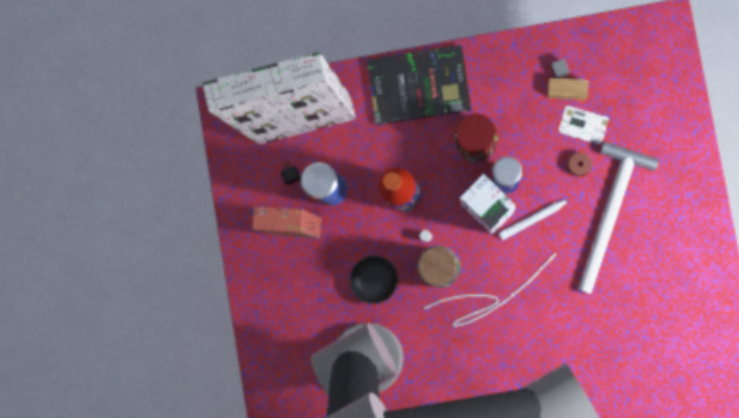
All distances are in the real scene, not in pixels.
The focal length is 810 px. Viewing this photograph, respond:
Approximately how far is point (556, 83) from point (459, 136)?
22.9cm

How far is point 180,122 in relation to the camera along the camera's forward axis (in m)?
2.402

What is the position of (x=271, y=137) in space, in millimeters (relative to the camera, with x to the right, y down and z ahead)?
(-190, -138, 1619)

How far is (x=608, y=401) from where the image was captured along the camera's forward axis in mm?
1493

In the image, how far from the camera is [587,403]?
1.125m

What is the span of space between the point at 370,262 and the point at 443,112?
32.8 cm

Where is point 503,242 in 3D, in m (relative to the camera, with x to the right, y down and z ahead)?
(0.261, 0.065, 1.555)

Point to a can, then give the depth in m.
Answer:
(324, 184), 1.495 m

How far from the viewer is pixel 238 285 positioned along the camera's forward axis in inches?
63.93

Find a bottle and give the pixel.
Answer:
(399,189)

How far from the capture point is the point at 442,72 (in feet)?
5.237

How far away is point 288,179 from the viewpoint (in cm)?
159.5

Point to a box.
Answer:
(281, 98)

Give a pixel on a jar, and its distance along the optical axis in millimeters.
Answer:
(476, 137), 1490 millimeters

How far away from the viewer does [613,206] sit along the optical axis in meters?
1.506

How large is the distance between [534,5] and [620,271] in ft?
3.406

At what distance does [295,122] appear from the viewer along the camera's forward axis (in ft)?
5.079
